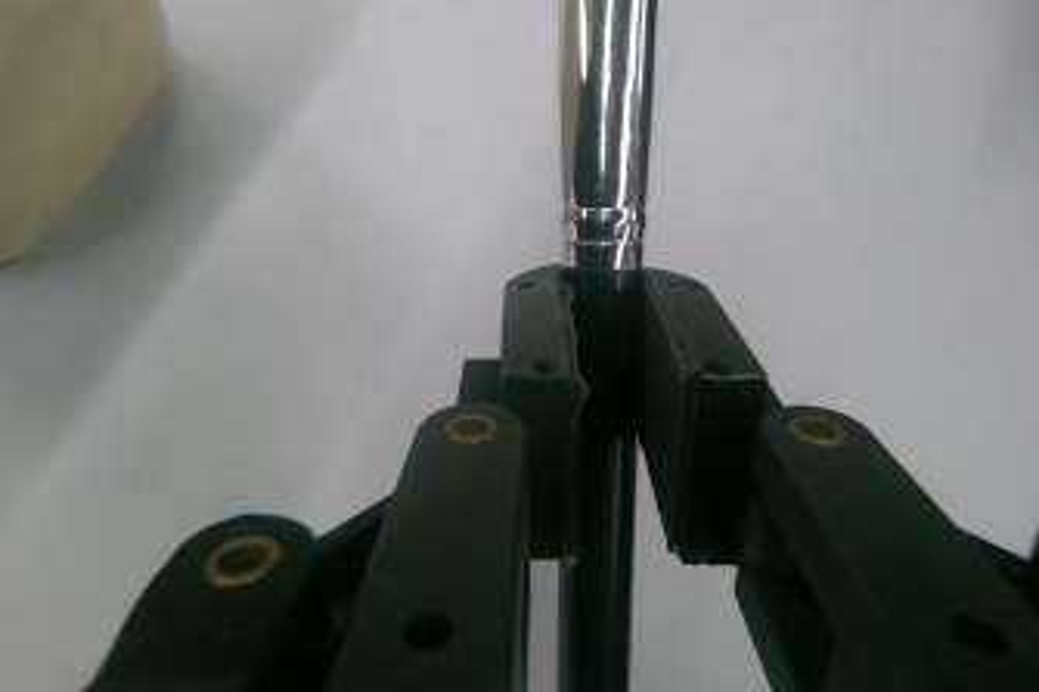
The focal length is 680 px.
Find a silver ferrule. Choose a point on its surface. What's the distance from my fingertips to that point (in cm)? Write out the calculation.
Where the fingertips would meet: at (593, 331), depth ≈ 11.2 cm
Silver ferrule: at (609, 1), depth ≈ 8.0 cm
Ahead = object depth − fingertip depth = 8.0 − 11.2 = -3.2 cm
Right of the fingertips ≈ -0.1 cm
Down from the fingertips ≈ -4.0 cm
Total distance = √(ahead² + right² + down²) = √((-3.2)² + (-0.1)² + (-4.0)²) = 5.1 cm
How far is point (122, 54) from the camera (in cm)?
14.8
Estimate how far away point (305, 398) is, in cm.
16.7
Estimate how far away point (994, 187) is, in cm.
24.2
